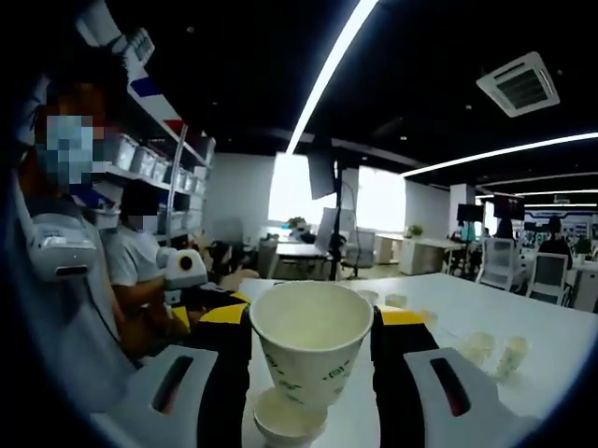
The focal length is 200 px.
### Compare the depth of the paper cup located at x=310, y=343 and the point at x=371, y=142; which is closer to the camera? Return JSON.
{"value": "paper cup located at x=310, y=343"}

### Compare the depth of the point at x=216, y=194 and the point at x=212, y=154; which is closer to the camera? Return JSON.
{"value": "point at x=212, y=154"}

### Compare the depth of the point at x=332, y=200 and the point at x=234, y=234; which is closer to the camera? Return JSON.
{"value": "point at x=234, y=234"}

### Compare the depth of the point at x=305, y=65 and the point at x=227, y=214; which is closer to the camera? Return JSON.
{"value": "point at x=305, y=65"}

### Could you work out the distance between the point at x=305, y=65 and the paper cup located at x=310, y=343 in meters? Return JSON.
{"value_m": 2.67}

### Can you estimate how far the point at x=234, y=234 is from the point at x=332, y=200 in meters? Return JSON.
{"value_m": 3.06}

### Let me check the distance from the point at x=227, y=214 to the point at x=212, y=154. Use meters. Return JSON.
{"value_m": 2.00}

### Now find how far the point at x=216, y=194 is from the point at x=371, y=142. Use meters. Return JSON.
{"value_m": 4.06}

